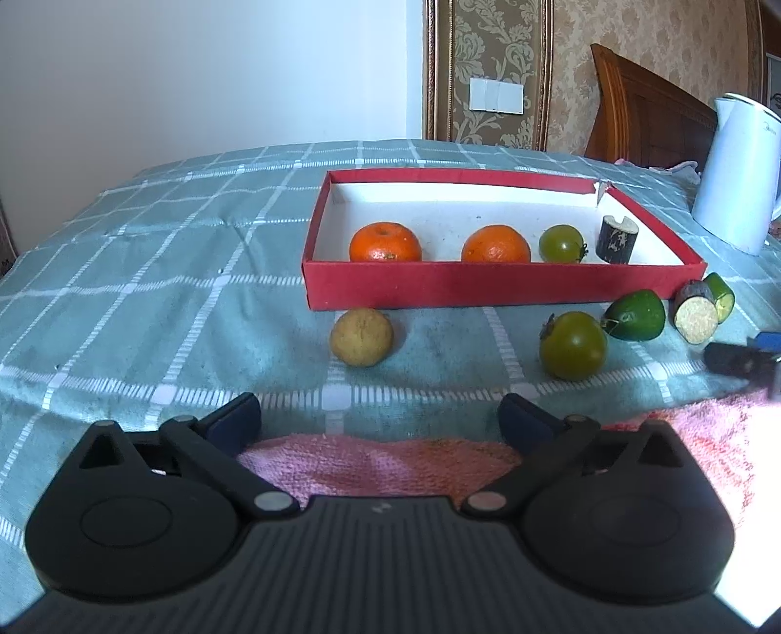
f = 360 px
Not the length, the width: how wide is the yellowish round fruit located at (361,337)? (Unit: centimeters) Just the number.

3.1

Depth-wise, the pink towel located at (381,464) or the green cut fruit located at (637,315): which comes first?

pink towel

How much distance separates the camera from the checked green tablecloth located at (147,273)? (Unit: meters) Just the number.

0.255

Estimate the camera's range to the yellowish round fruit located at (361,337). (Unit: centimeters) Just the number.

16.5

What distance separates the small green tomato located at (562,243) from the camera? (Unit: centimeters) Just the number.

23.8

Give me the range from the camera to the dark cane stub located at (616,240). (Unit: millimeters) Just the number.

250

